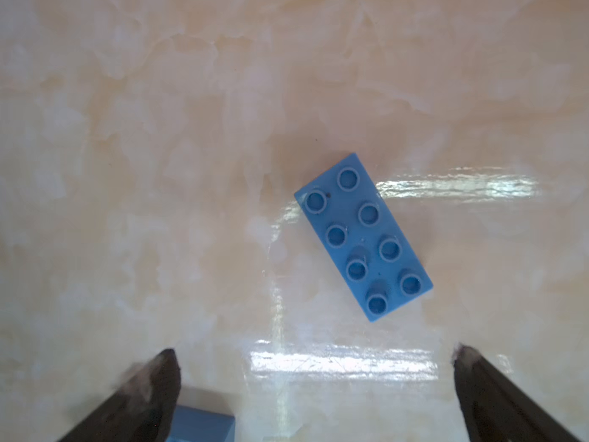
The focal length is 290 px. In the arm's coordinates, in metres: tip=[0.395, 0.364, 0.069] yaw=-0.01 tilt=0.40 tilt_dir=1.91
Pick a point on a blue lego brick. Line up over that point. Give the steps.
Blue lego brick: at (344, 207)
Going straight down, the gripper lands at: (325, 303)
Gap right in the image ≈ 0.009 m
Gap up in the image ≈ 0.049 m
Image right, in the arm's axes = (cos(yaw), sin(yaw)) = (cos(-0.01), sin(-0.01)) = (1.000, -0.010)
Image up, in the arm's axes = (-sin(yaw), cos(yaw)) = (0.010, 1.000)
Move = gap right · image right + gap up · image up = 0.009 · (1.000, -0.010) + 0.049 · (0.010, 1.000) = (0.009, 0.049) m
New position = tip + move = (0.395, 0.364) + (0.009, 0.049) = (0.404, 0.413) m
Length of the move = √(0.009² + 0.049²) = 0.050 m
Lined up before the move (within 0.02 m)? 0.050 ≥ 0.02, so no
